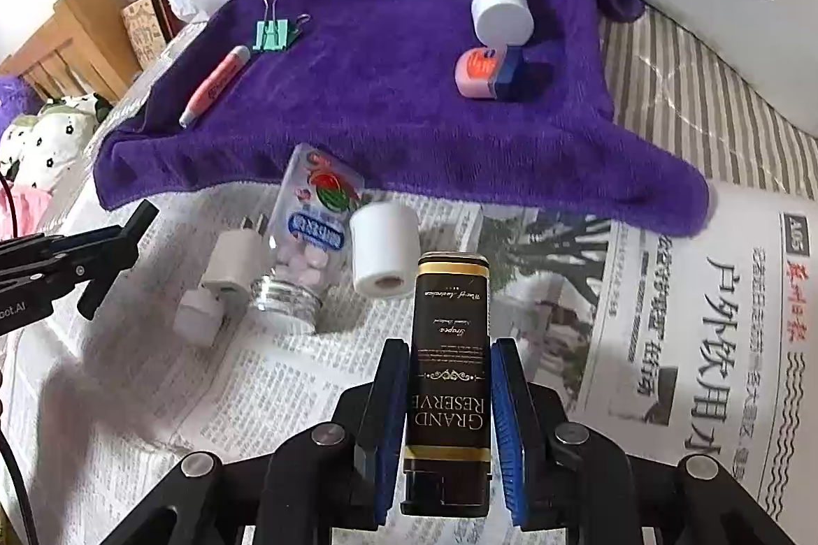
the white tape roll located at <383, 248> breadth: 2.7 centimetres
closer to viewer the newspaper located at <721, 327> vs the white plug adapter located at <231, 260>: the newspaper
the white tape roll located at <383, 248> longest dimension: 3.9 centimetres
